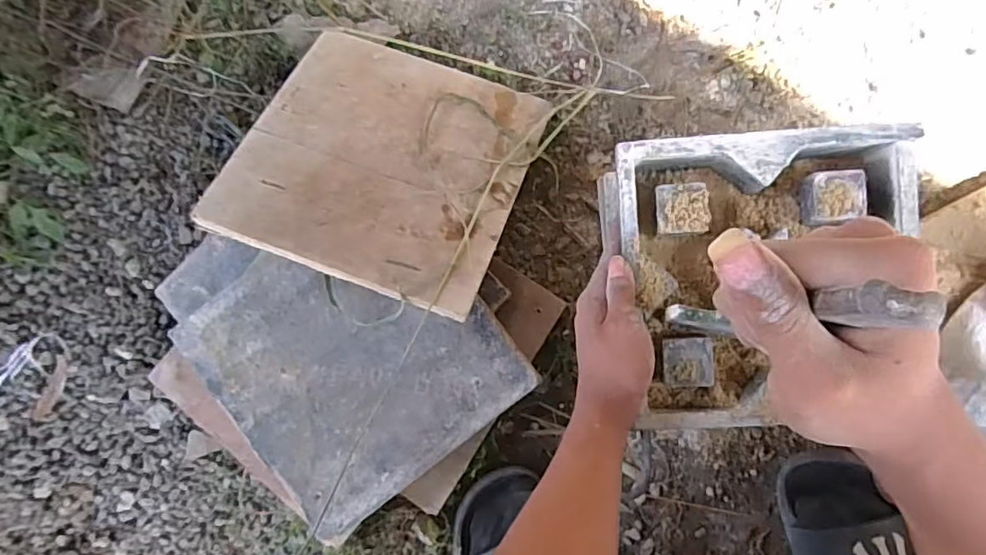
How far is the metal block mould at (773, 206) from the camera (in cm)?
46.3
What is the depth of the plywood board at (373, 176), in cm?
52.4
